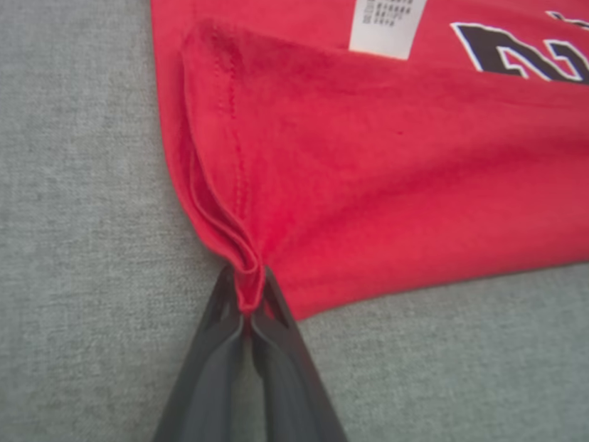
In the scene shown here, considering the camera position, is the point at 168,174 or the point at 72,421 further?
the point at 168,174

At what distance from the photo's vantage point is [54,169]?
0.098m

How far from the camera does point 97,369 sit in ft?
0.265

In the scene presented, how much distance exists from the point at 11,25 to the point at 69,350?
0.402 feet

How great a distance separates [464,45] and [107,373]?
0.611ft

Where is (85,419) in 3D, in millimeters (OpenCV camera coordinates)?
(-48, 46, 76)

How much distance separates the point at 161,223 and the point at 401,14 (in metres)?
0.104

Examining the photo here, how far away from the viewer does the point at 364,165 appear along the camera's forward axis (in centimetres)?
11.7

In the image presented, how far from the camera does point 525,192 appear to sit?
0.137m

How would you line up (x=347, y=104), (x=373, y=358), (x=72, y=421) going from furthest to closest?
(x=347, y=104) > (x=373, y=358) > (x=72, y=421)

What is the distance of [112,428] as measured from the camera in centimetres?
7.7

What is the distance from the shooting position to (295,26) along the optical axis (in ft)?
0.462

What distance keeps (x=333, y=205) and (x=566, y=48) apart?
169 millimetres

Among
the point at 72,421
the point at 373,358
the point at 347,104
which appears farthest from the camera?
the point at 347,104

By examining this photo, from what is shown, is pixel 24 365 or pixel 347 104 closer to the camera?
pixel 24 365

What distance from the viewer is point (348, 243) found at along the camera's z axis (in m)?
0.108

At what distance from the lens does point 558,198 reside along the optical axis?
139 mm

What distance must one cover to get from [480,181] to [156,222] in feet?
0.364

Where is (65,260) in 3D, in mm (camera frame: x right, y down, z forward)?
(-62, 11, 89)

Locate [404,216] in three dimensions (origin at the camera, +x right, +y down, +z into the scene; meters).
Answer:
(0.035, -0.002, 0.118)

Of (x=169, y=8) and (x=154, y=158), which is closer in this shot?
(x=154, y=158)

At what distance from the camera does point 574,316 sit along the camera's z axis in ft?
0.425

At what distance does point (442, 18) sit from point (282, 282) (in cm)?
15.2
